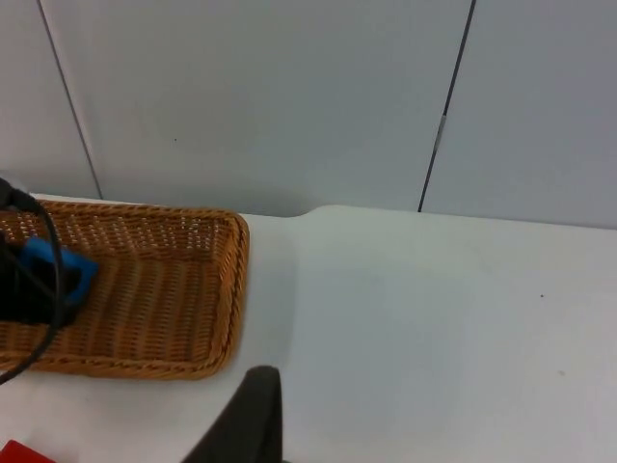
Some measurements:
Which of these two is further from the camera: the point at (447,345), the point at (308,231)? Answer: the point at (308,231)
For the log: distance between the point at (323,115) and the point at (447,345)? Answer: 10.7 inches
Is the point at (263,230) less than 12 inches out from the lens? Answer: no
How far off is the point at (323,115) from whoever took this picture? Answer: 24.7 inches
